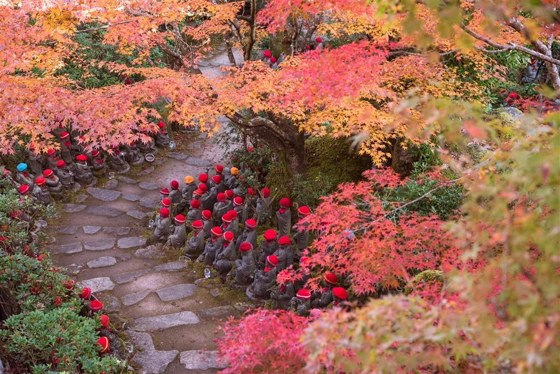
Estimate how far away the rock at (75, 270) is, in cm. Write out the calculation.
Endpoints: (66, 267), (82, 267)
Real size ≈ 35.7 cm
Size in pixels = 82 - 66 = 16 px
Focal length ≈ 420 px
Distance = focal length × real size / size in pixels = 420 × 35.7 / 16 = 937.1 cm
